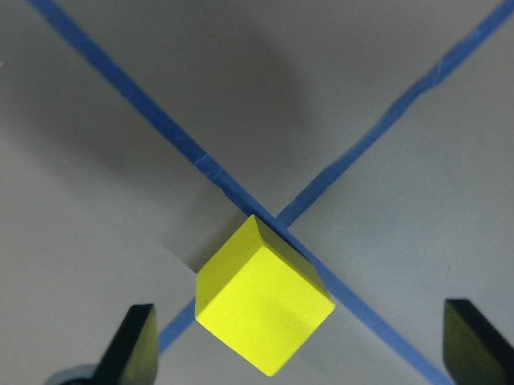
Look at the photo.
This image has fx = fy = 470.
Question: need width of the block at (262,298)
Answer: 68 millimeters

